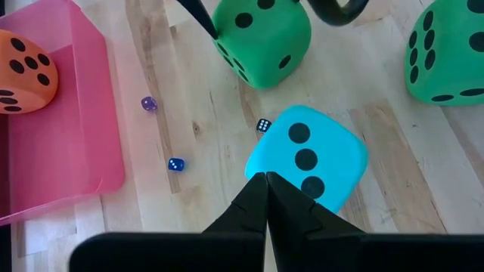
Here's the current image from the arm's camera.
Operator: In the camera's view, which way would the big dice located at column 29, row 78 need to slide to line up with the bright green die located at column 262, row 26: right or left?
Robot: right
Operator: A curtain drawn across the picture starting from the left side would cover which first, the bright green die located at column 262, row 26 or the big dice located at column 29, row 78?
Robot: the big dice
